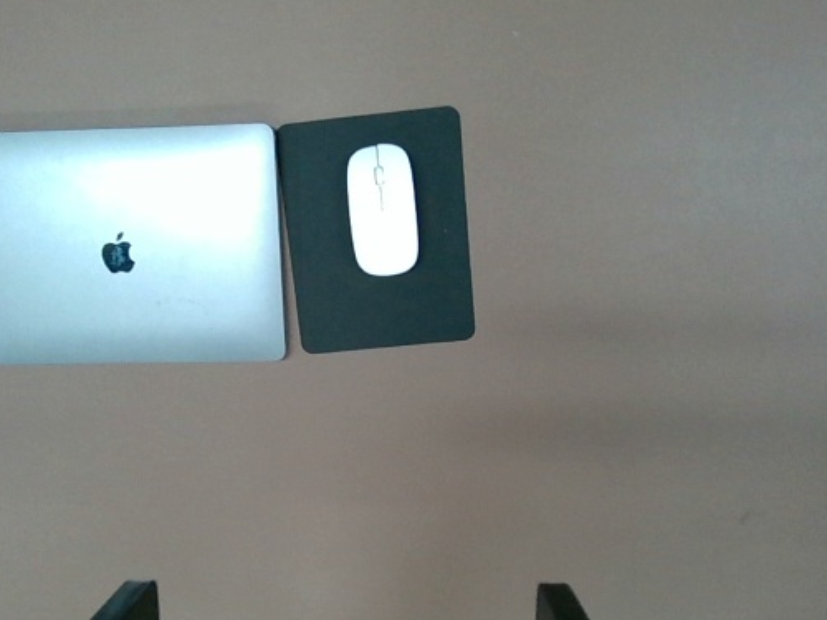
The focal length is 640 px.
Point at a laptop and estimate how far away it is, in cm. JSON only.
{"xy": [118, 243], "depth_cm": 58.2}
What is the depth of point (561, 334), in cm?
59.7
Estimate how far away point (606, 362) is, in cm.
60.2
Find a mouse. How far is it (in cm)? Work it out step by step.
Position in the image: (384, 210)
Endpoints: (376, 146), (388, 274)
Span in the image = √((388 - 376)² + (274 - 146)²) = 129 px
True span ≈ 11.2 cm
Distance from the camera = focal length × true span / span in the image = 640 × 11.2 / 129 = 55.6 cm
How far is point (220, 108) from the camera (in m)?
0.564
